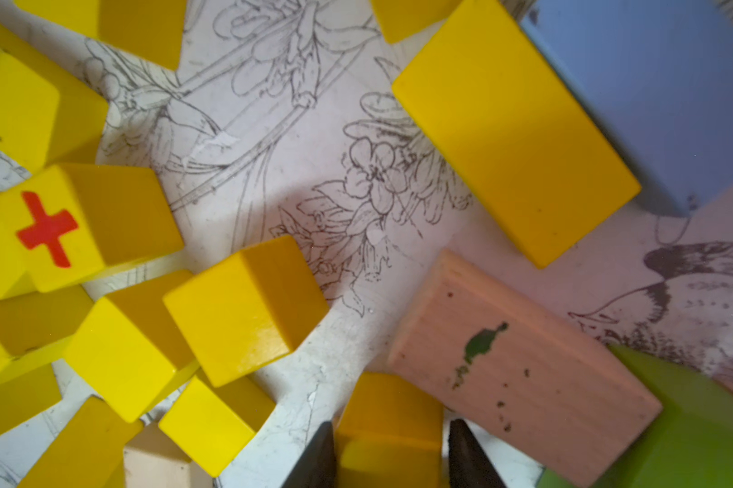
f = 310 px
Q: how far are the fingertips from the green block located at [687, 487]?
=> roughly 0.073 m
Should the hand be moved left or right to match up with the yellow block located at [478, 89]?
=> right
Q: fingertip offset to the red cross located at [44, 232] in gripper frame?
=> 0.100 m left, 0.057 m up, 0.019 m forward
How far away along the pointing direction is the yellow block located at [478, 89] from the gripper fingertips?
=> roughly 0.023 m
As seen by the hand camera, should the hand move up or down to line up on the yellow block located at [478, 89]?
=> up
